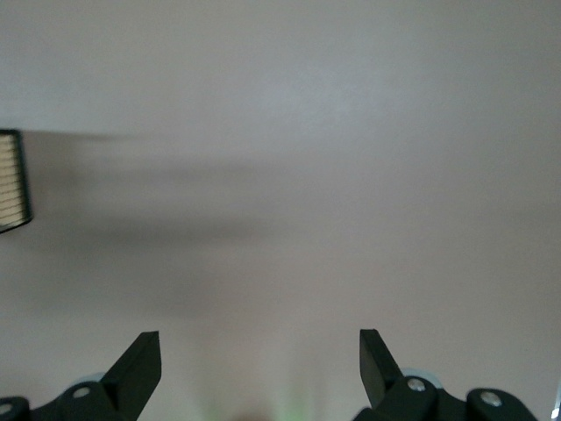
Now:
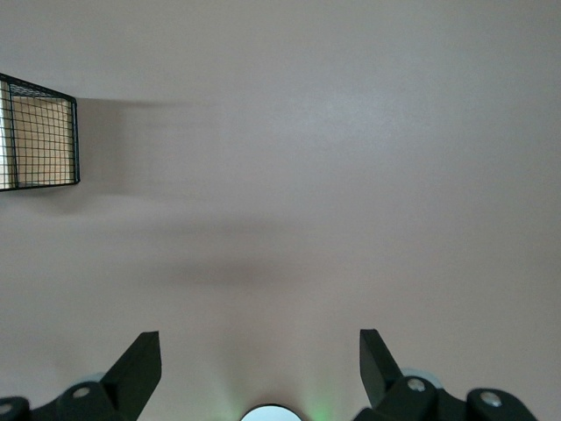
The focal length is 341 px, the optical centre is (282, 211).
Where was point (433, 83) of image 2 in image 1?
[403, 114]
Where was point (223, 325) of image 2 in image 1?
[195, 355]
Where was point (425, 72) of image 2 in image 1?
[395, 103]
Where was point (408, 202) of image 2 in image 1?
[377, 232]
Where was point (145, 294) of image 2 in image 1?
[113, 329]
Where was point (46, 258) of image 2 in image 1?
[2, 298]
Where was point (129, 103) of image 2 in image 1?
[81, 135]
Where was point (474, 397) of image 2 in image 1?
on the gripper
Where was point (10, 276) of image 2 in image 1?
out of view
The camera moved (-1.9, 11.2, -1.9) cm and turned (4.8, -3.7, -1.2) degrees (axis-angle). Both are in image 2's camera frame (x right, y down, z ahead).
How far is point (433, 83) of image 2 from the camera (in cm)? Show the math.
In image 1: (403, 114)
Lens distortion: small
With the camera's turn undone = (403, 114) rotated by (-4.8, 3.7, 1.2) degrees = (427, 145)
Shift in y = 145 − 83 = 62 px
Pixels from centre = 145 − 211 = -66 px
Depth = (focal length × move down − pixels from centre × move ahead) / shift = (341 × 11.2 − (-66) × (-1.9)) / 62 = (3819.2 − 125.4) / 62 = 3693.8 / 62 = 59.6 cm
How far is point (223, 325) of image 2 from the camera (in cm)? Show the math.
In image 1: (195, 355)
Lens distortion: small
With the camera's turn undone = (195, 355) rotated by (-4.8, 3.7, 1.2) degrees = (212, 386)
Shift in y = 386 − 325 = 61 px
Pixels from centre = 386 − 211 = 175 px
Depth = (focal length × move down − pixels from centre × move ahead) / shift = (341 × 11.2 − 175 × (-1.9)) / 61 = (3819.2 − (-332.5)) / 61 = 4151.7 / 61 = 68.1 cm
